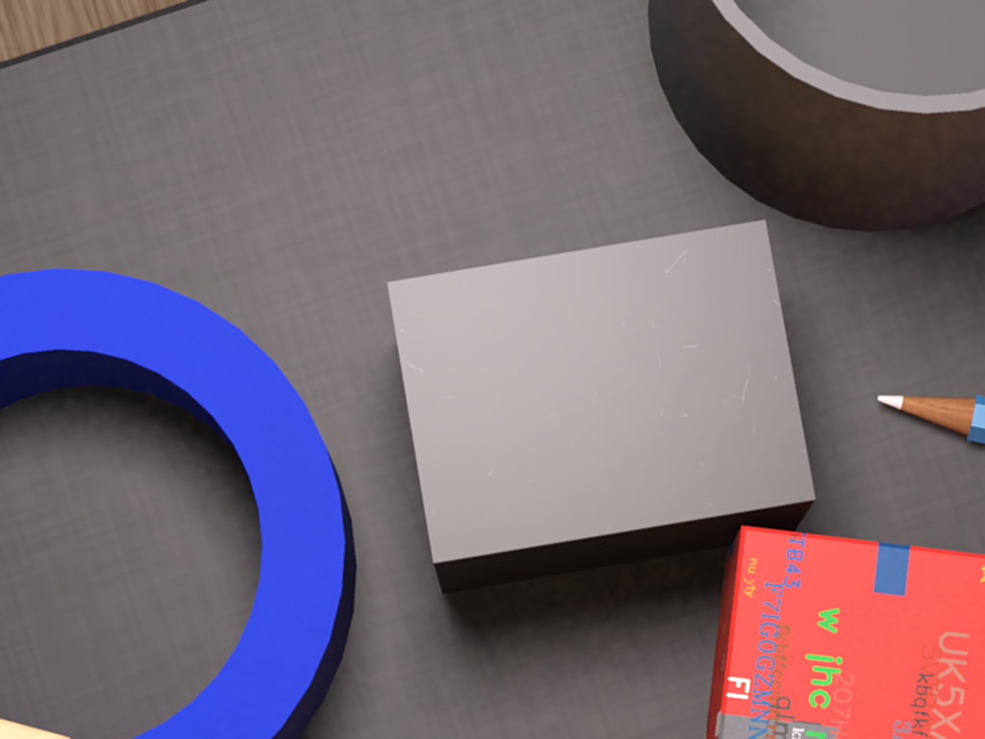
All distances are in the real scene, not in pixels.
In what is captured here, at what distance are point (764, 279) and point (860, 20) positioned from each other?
91 mm

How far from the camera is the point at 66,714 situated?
0.75 m

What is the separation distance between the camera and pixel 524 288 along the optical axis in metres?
0.70

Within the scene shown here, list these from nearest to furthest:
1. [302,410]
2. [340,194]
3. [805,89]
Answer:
[805,89]
[302,410]
[340,194]

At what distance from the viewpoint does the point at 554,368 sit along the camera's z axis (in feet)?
2.27

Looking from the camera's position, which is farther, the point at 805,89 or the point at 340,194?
the point at 340,194

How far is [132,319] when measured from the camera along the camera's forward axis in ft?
2.34

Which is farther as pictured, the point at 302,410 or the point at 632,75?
the point at 632,75

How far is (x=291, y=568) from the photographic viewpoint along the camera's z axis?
0.70 m

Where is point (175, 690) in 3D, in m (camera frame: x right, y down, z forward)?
(-0.063, 0.064, 0.750)

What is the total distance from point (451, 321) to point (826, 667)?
9.3cm

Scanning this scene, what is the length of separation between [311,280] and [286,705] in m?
0.10

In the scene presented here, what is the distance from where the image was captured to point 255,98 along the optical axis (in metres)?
0.77

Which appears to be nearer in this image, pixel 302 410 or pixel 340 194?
pixel 302 410

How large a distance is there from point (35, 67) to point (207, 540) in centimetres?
10.3

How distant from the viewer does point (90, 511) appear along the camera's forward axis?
0.76 m

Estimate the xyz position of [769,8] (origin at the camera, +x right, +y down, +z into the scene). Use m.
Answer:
(0.056, -0.073, 0.765)

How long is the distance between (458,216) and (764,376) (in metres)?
0.10

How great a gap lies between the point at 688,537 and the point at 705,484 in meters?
0.03

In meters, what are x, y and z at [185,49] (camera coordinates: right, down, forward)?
(-0.063, -0.065, 0.769)

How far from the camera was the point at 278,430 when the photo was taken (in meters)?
0.71

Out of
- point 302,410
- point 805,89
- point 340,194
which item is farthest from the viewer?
point 340,194

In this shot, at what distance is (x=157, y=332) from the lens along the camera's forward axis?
712mm
